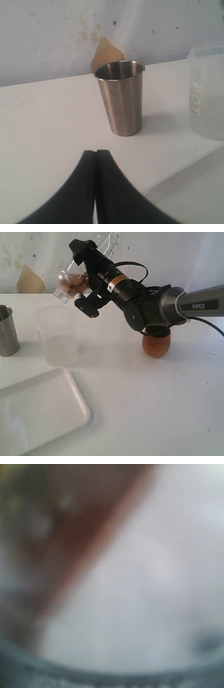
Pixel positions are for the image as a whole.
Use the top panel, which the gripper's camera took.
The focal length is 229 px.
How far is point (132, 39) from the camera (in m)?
0.737
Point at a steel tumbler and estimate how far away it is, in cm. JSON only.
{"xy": [121, 100], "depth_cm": 39.3}
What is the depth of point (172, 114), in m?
0.482
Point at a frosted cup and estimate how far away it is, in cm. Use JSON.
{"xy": [215, 93], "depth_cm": 34.8}
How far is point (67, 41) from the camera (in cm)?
74.7
